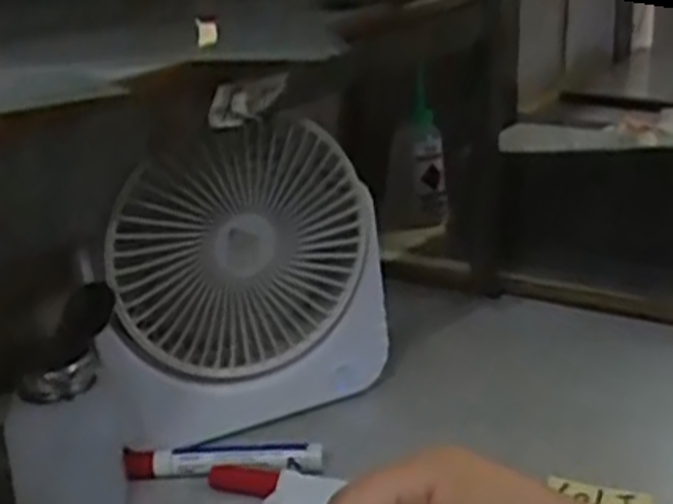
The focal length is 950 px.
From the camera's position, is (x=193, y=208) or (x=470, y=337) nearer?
(x=193, y=208)

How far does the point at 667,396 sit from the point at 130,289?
0.367 metres

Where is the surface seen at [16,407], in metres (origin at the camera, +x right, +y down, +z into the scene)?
(-0.165, 0.080, 0.495)

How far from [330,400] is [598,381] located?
0.615 ft

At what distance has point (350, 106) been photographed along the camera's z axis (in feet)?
3.304

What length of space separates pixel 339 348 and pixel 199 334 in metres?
0.101

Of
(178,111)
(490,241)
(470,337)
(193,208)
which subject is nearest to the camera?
(178,111)

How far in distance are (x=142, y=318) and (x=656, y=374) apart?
351mm

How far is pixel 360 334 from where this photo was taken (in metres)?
0.640

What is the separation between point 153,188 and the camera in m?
0.548

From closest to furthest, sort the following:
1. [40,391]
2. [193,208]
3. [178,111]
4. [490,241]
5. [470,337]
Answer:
1. [178,111]
2. [40,391]
3. [193,208]
4. [470,337]
5. [490,241]

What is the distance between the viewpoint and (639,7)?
4.954 feet

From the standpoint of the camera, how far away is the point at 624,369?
66.7cm

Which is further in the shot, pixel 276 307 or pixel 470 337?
pixel 470 337

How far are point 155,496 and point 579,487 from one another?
0.240 meters

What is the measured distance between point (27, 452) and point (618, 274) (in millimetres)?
512

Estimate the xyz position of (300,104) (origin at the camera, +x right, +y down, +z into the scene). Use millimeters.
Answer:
(-40, -163, 1054)

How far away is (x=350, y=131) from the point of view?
103.6 centimetres

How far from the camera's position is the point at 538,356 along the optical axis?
26.75 inches

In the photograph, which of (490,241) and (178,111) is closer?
(178,111)

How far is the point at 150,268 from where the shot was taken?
57.6 cm

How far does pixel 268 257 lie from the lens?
576 mm

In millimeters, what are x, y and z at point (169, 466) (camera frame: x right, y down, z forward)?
(-98, 126, 561)
